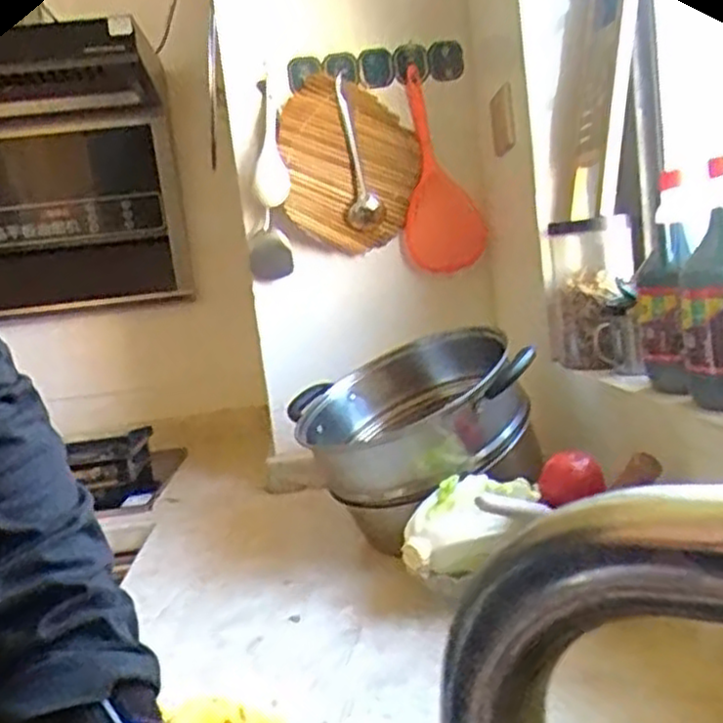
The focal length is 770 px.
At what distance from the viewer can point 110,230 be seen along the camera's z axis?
1.74 meters

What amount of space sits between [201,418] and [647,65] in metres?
1.38

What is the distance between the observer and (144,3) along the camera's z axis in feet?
5.56

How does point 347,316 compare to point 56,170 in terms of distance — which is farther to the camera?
point 56,170

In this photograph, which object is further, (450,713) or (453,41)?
(453,41)

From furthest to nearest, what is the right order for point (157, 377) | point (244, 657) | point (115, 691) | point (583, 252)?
1. point (157, 377)
2. point (583, 252)
3. point (244, 657)
4. point (115, 691)

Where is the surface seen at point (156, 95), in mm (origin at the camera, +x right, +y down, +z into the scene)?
(-454, -591, 1711)

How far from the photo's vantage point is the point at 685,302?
2.295 ft

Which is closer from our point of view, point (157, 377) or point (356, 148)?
point (356, 148)

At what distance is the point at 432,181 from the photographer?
133.3cm

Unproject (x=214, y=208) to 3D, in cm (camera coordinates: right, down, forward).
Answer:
(-33.6, -35.0, 176.2)

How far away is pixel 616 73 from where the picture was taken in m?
0.96

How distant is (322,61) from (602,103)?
0.55m

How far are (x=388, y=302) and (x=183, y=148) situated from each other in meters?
0.71

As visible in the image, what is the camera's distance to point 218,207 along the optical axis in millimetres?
1757

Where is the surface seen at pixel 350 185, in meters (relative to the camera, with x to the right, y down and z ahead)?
(-0.019, -0.292, 1.276)

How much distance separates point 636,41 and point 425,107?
0.43 metres

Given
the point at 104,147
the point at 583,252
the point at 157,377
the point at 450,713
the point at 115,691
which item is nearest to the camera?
the point at 450,713

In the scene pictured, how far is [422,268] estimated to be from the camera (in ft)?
4.55

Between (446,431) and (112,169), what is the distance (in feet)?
3.86

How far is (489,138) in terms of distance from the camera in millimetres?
1183

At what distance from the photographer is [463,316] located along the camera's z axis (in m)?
1.52

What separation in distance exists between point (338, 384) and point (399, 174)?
38.8 centimetres
